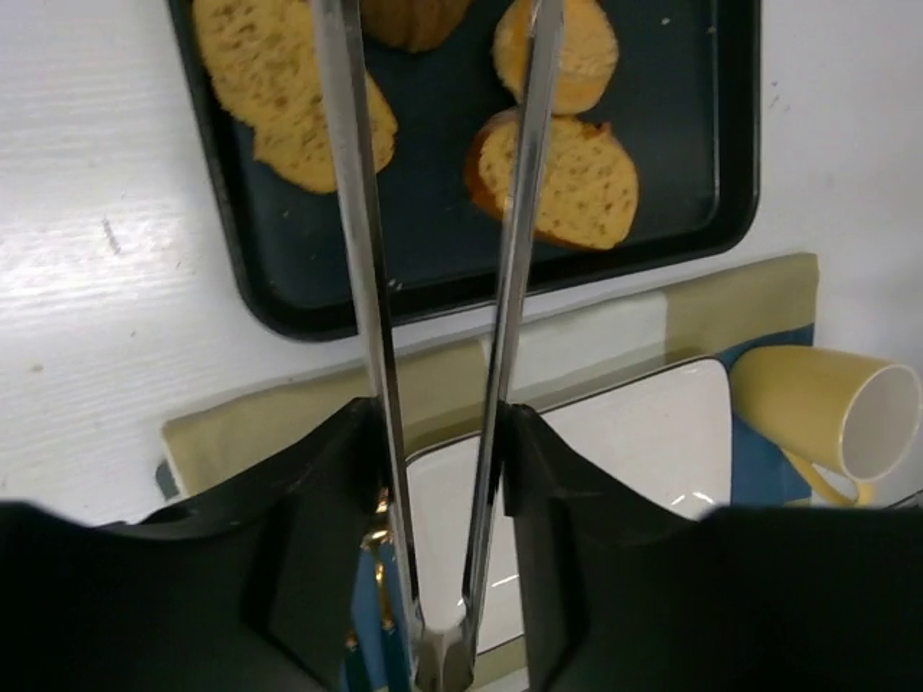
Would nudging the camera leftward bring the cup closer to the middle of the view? no
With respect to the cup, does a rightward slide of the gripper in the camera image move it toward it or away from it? toward it
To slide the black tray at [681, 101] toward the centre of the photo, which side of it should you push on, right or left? right
